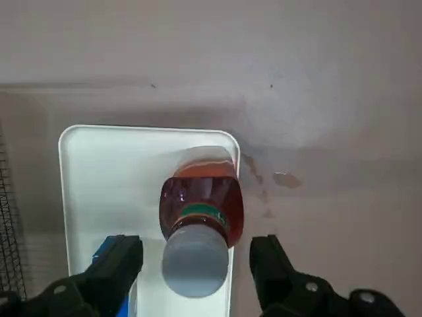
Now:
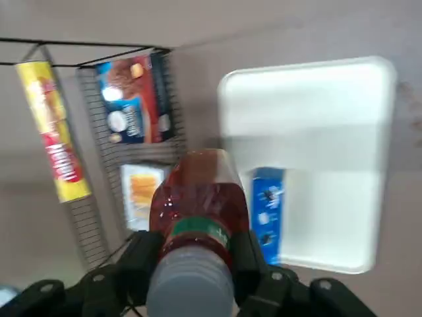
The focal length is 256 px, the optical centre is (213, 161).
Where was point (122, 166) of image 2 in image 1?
out of view
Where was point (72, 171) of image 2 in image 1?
out of view
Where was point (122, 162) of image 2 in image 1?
out of view
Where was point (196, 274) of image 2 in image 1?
moved
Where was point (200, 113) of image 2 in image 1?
[33, 170]
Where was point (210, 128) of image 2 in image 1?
[48, 190]
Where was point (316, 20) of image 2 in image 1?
[170, 83]
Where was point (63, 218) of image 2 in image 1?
out of view
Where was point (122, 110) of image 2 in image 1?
out of view
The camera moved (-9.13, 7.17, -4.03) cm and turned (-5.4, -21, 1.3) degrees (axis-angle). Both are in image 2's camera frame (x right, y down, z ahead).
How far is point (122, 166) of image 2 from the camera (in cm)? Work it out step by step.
In image 1: out of view, so can't triangulate
Estimated depth ≈ 53.8 cm
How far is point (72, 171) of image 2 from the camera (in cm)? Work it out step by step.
In image 1: out of view, so can't triangulate
Estimated depth ≈ 38.0 cm
